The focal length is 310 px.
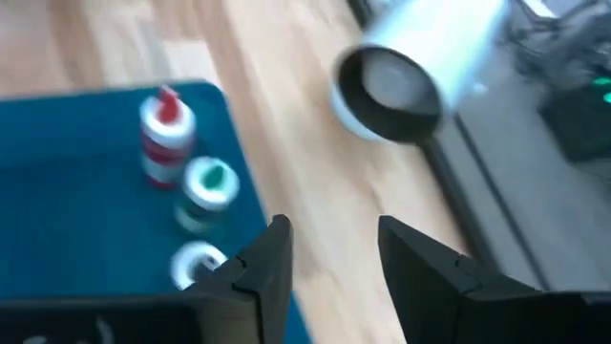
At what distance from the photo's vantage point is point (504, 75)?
223.6 cm

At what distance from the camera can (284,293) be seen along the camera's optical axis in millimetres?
85

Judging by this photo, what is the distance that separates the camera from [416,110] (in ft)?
0.915

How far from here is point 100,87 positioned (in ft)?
0.893

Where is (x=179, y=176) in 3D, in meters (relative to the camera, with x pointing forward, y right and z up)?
(0.242, -0.100, -0.002)

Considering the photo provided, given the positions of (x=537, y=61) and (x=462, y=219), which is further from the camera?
(x=537, y=61)

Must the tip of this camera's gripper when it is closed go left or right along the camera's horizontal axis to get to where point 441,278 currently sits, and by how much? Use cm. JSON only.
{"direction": "right", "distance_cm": 1.8}

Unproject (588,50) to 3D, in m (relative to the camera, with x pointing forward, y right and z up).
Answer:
(2.077, 1.912, 0.840)

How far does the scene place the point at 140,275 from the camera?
0.236m

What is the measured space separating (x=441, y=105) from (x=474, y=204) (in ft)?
0.662

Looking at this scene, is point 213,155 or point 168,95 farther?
point 213,155

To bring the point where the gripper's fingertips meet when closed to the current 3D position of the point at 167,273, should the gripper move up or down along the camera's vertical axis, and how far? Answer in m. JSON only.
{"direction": "down", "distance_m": 0.060}

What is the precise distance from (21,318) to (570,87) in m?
2.911

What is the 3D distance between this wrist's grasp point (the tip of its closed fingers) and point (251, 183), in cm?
12.8

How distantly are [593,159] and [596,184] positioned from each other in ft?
0.806

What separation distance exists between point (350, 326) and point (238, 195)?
0.533 feet

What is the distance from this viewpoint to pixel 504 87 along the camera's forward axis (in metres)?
2.178

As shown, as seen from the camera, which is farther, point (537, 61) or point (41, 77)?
point (537, 61)

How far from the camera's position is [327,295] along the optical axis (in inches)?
11.39

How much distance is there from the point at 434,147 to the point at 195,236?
301mm

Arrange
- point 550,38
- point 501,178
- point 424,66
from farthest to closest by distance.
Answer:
1. point 550,38
2. point 501,178
3. point 424,66

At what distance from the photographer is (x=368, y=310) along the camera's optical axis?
11.83 inches

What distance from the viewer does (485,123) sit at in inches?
76.11

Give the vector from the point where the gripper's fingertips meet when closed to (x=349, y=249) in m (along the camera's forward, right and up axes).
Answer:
(0.205, 0.034, -0.058)

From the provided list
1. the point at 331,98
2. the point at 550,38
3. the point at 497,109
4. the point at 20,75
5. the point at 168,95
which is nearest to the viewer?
the point at 168,95

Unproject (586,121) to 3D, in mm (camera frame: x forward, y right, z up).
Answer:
(2077, 1902, 355)

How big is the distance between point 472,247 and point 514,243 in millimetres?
1613
